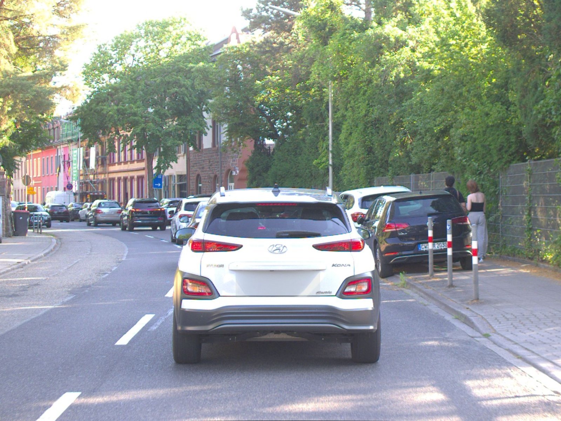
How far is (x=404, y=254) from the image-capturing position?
20611 mm

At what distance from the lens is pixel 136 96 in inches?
2794

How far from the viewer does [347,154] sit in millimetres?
45036

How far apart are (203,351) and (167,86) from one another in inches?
2484

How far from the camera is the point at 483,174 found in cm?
2646

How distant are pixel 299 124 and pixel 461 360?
4940cm

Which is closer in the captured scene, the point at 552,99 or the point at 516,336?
the point at 516,336

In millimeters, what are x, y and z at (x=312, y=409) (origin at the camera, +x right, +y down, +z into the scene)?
(232, 1408, 8542)

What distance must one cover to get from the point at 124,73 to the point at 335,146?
96.5ft

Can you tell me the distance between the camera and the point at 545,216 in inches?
876

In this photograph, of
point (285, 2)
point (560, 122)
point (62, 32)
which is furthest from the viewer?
point (62, 32)

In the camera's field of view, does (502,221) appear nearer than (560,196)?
No

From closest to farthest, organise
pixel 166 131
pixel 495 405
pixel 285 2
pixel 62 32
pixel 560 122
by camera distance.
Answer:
pixel 495 405, pixel 560 122, pixel 285 2, pixel 62 32, pixel 166 131

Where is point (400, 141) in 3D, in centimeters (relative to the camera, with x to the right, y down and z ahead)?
(374, -213, 3721)

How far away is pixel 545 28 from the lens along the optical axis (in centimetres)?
2247

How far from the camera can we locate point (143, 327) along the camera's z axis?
45.9ft

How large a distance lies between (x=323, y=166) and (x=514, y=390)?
41591 mm

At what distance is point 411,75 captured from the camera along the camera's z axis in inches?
1344

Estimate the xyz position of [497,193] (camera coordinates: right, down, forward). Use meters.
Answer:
(4.68, -0.36, 25.93)

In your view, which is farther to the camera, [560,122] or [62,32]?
[62,32]

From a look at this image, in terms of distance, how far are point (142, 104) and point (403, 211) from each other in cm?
5087

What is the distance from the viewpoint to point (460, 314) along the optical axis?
15271mm

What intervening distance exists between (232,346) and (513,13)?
1348 centimetres
